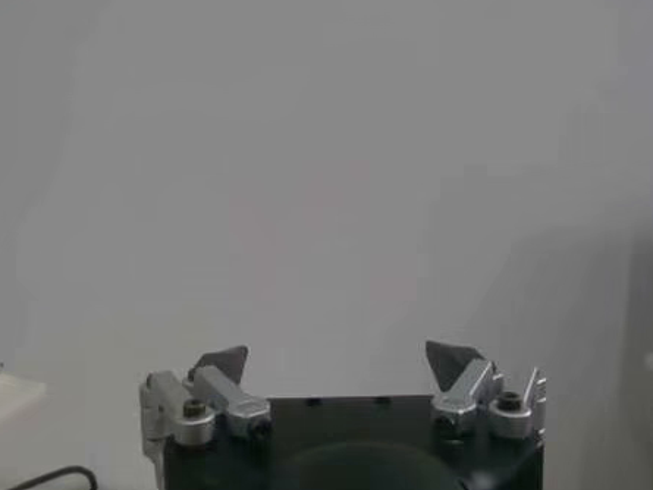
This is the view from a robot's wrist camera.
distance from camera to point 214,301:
21.8 in
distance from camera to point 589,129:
24.7 in
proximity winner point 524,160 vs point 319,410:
Point 319,410
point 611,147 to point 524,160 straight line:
5.0 in
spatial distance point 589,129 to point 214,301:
20.6 in
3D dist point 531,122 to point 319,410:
22.2 in
